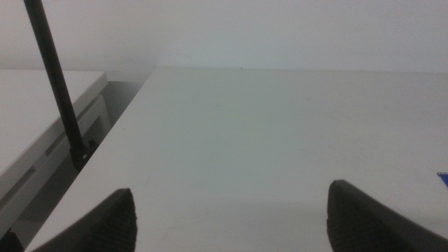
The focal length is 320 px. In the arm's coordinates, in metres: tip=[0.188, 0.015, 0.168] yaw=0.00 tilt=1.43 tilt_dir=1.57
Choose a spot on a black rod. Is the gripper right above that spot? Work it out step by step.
Black rod: at (57, 83)
Where the gripper would land: below the picture
Error right in the picture: about -0.230 m
Error up in the picture: about 0.320 m
Picture right, in the arm's axes = (cos(yaw), sin(yaw)) = (cos(0.00), sin(0.00)) = (1.000, 0.000)
Picture up, in the arm's axes = (-sin(yaw), cos(yaw)) = (0.000, 1.000)
Move = error right * picture right + error up * picture up = -0.230 * (1.000, 0.000) + 0.320 * (0.000, 1.000) = (-0.230, 0.320) m
Goal = tip + move = (0.188, 0.015) + (-0.230, 0.320) = (-0.042, 0.335) m
Length of the move = sqrt((-0.230)^2 + 0.320^2) = 0.394 m
Lined up (within 0.02 m)? 0.394 >= 0.02, so no
